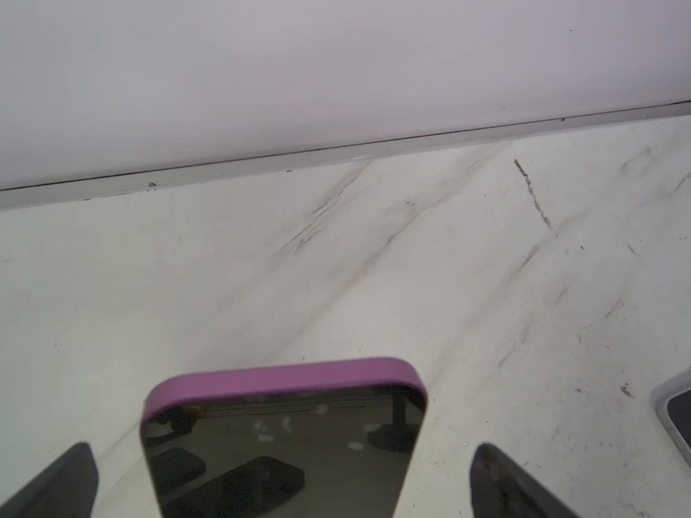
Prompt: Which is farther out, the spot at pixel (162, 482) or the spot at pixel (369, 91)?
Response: spot at pixel (369, 91)

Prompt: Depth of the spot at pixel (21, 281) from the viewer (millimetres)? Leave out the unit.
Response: 245

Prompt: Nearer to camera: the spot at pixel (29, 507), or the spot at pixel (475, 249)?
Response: spot at pixel (29, 507)

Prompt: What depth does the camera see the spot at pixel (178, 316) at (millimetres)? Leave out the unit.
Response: 261

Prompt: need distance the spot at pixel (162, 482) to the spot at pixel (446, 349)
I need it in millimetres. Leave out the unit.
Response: 238

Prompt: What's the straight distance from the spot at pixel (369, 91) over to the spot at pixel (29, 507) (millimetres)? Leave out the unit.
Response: 330

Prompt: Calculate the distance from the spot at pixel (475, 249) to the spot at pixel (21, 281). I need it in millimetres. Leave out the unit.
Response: 361

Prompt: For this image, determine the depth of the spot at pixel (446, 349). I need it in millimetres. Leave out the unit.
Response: 295

